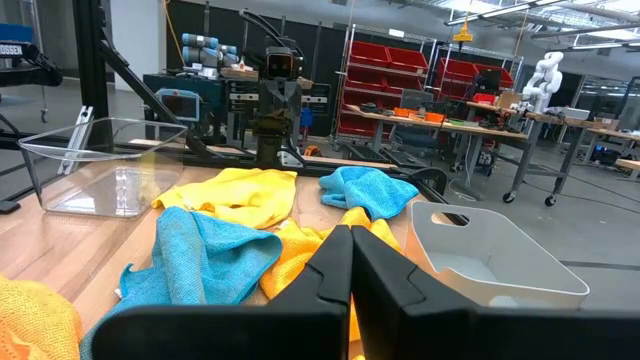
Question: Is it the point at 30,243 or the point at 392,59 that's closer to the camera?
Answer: The point at 30,243

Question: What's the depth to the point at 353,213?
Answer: 0.49 m

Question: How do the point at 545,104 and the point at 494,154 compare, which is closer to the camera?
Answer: The point at 545,104

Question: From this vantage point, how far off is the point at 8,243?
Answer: 0.37 m

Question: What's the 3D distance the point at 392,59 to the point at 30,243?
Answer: 3.86 m

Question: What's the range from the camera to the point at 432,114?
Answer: 3.36 m

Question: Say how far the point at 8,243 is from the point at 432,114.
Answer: 3.43 m

